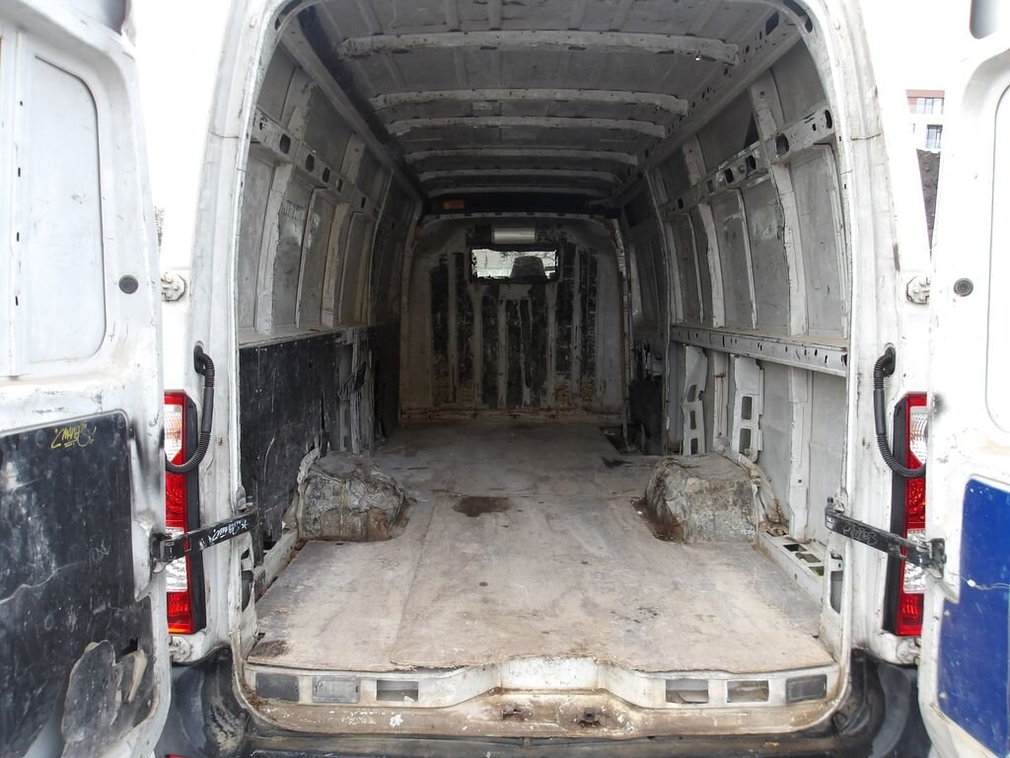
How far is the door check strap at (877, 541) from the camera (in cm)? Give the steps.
Opposite edges: (825, 514), (945, 559)
Actual span ≈ 30.9 cm
Span in the image = √((945 - 825)² + (559 - 514)²) = 128 px
Focal length ≈ 790 px
Depth = focal length × actual span / span in the image = 790 × 30.9 / 128 = 190.7 cm
